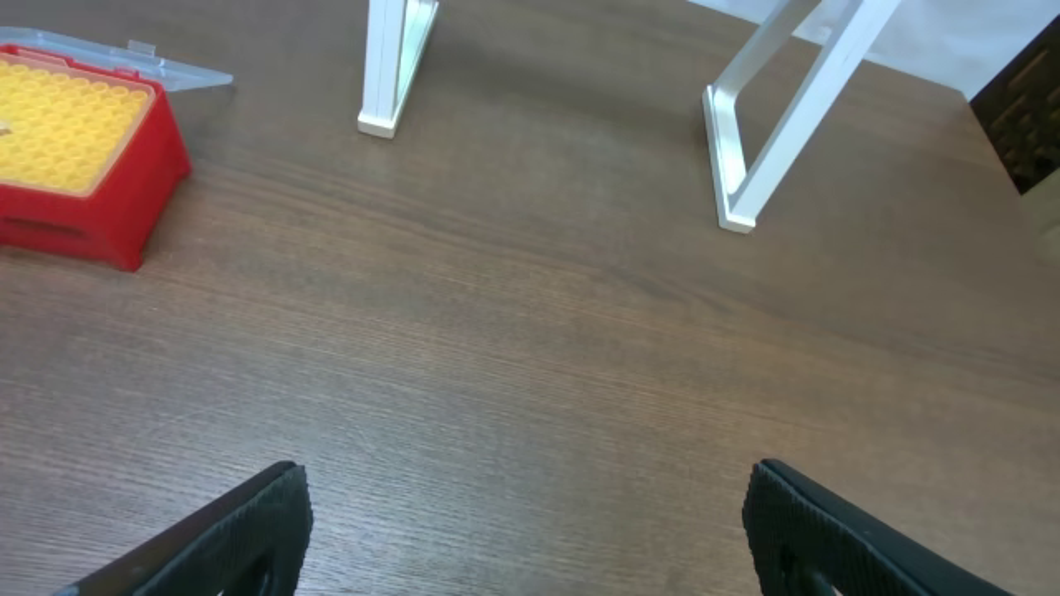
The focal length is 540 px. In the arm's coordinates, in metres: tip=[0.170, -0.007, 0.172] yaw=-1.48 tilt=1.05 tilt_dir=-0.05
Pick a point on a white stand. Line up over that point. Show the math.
White stand: at (746, 187)
Going straight down, the gripper lands at: (431, 561)
Error right in the picture ≈ 0.202 m
Error up in the picture ≈ 0.261 m
Picture right, in the arm's axes = (cos(yaw), sin(yaw)) = (cos(-1.48), sin(-1.48)) = (0.091, -0.996)
Picture up, in the arm's axes = (-sin(yaw), cos(yaw)) = (0.996, 0.091)
Move = error right × picture right + error up × picture up = 0.202 × (0.091, -0.996) + 0.261 × (0.996, 0.091) = (0.278, -0.177) m
Target = tip + move = (0.170, -0.007) + (0.278, -0.177) = (0.448, -0.184) m
Distance to move = √(0.278² + (-0.177)²) = 0.330 m
Already lined up (within 0.02 m)? 0.330 ≥ 0.02, so no
